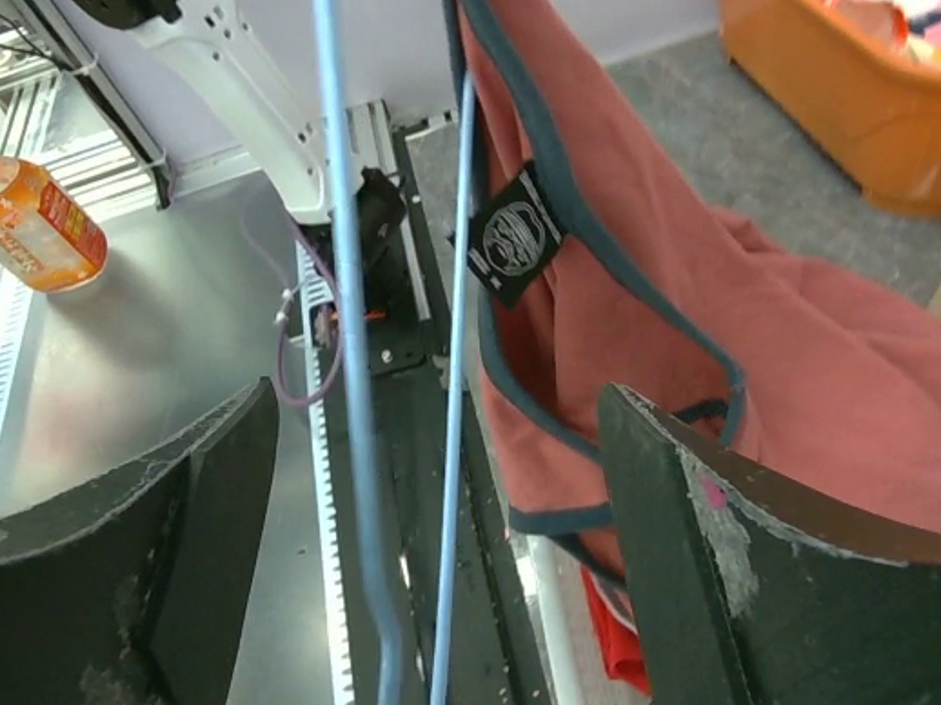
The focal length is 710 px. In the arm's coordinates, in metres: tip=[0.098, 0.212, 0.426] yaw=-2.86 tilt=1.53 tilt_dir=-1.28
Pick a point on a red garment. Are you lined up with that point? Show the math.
Red garment: pixel (618, 640)
Spot straight below the gripper: (567, 682)
Error right in the picture ≈ 0.030 m
Error up in the picture ≈ 0.028 m
Picture right, in the arm's axes = (cos(yaw), sin(yaw)) = (cos(-2.86), sin(-2.86)) = (-0.961, -0.278)
Picture up, in the arm's axes = (-sin(yaw), cos(yaw)) = (0.278, -0.961)
Move = error right × picture right + error up × picture up = 0.030 × (-0.961, -0.278) + 0.028 × (0.278, -0.961) = (-0.021, -0.035) m
Target = tip + move = (0.098, 0.212) + (-0.021, -0.035) = (0.077, 0.177) m
Distance to move = √((-0.021)² + (-0.035)²) = 0.041 m
Lined up (within 0.02 m)? 0.041 ≥ 0.02, so no
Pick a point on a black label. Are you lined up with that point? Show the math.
Black label: pixel (516, 238)
Spot straight below the gripper: (567, 682)
Error right in the picture ≈ 0.013 m (as if seen from straight overhead; perspective puts the point's pixel left of the landing spot)
Error up in the picture ≈ 0.106 m
Picture right, in the arm's axes = (cos(yaw), sin(yaw)) = (cos(-2.86), sin(-2.86)) = (-0.961, -0.278)
Picture up, in the arm's axes = (-sin(yaw), cos(yaw)) = (0.278, -0.961)
Move = error right × picture right + error up × picture up = 0.013 × (-0.961, -0.278) + 0.106 × (0.278, -0.961) = (0.017, -0.105) m
Target = tip + move = (0.098, 0.212) + (0.017, -0.105) = (0.115, 0.107) m
Distance to move = √(0.017² + (-0.105)²) = 0.106 m
Lined up (within 0.02 m)? 0.106 ≥ 0.02, so no
